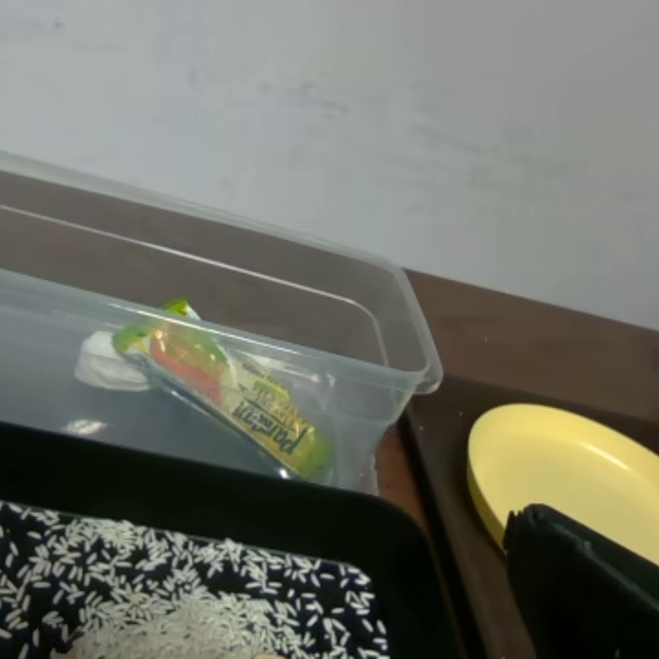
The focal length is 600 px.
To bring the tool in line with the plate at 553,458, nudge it right.
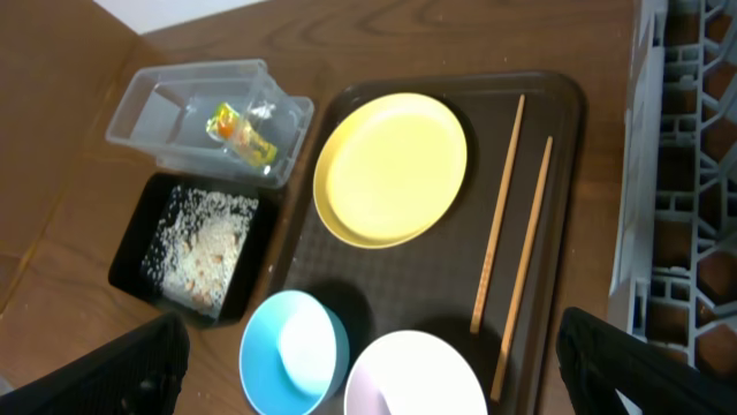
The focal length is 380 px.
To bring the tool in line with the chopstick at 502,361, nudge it right.
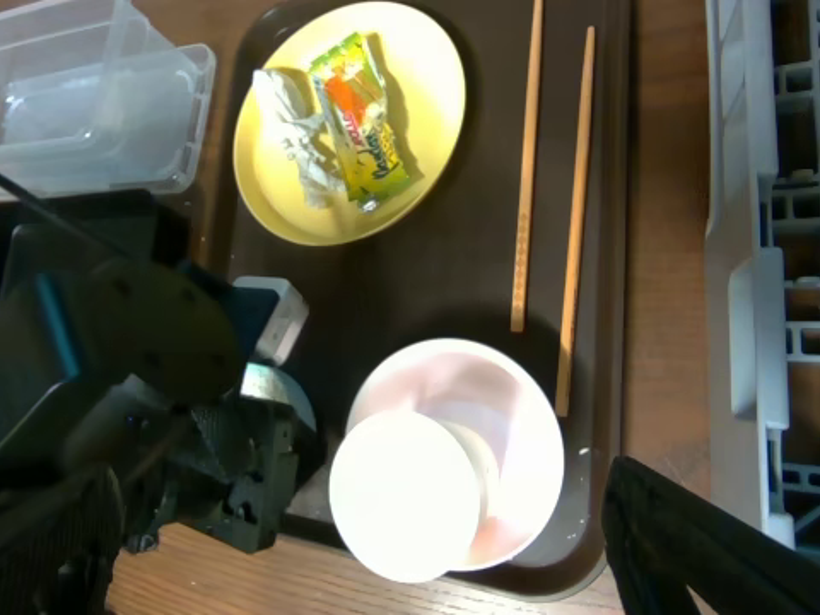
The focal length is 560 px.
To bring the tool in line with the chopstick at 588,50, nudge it right.
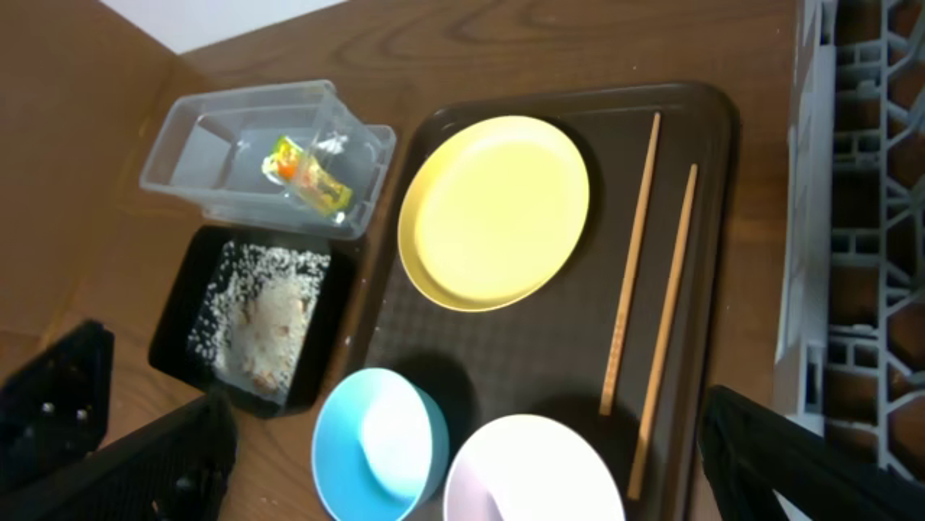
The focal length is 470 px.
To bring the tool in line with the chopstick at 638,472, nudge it right.
